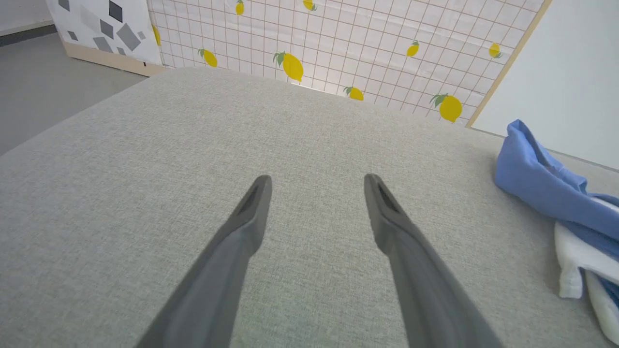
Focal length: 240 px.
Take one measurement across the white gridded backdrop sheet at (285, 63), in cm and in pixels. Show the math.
True size ≈ 124.4 cm
Endpoints: (163, 63), (505, 63)
Apparent size = 505 − 163 = 342 px
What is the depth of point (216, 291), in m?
0.06
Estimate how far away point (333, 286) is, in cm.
15.0
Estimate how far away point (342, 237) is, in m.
0.17
